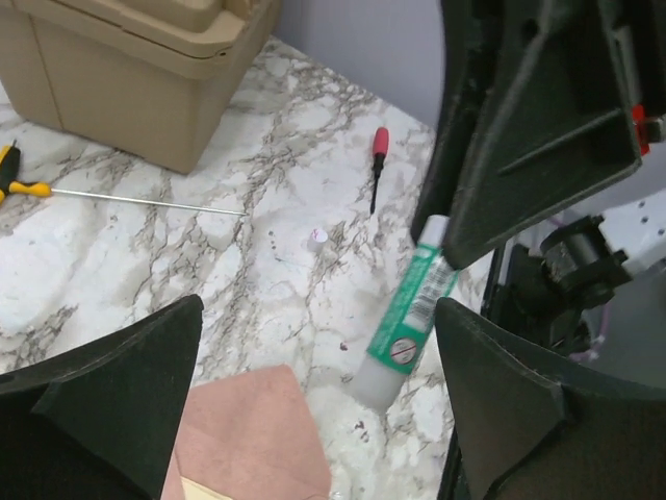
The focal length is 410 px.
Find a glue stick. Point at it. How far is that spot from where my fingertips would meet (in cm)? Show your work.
Where the fingertips would meet: at (317, 306), depth ≈ 14.9 cm
Glue stick: at (396, 346), depth ≈ 15.0 cm
Ahead = object depth - fingertip depth = 15.0 - 14.9 = 0.1 cm
Right of the fingertips ≈ 2.9 cm
Down from the fingertips ≈ 1.5 cm
Distance = sqrt(ahead^2 + right^2 + down^2) = sqrt(0.1^2 + 2.9^2 + 1.5^2) = 3.3 cm
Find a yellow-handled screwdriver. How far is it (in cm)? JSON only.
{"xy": [10, 153], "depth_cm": 41.6}
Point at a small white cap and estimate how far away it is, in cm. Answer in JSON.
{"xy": [317, 240], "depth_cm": 47.4}
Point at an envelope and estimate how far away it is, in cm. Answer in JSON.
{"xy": [248, 445], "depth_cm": 34.5}
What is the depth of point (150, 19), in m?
0.321
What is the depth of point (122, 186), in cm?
45.0
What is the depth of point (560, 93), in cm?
15.0
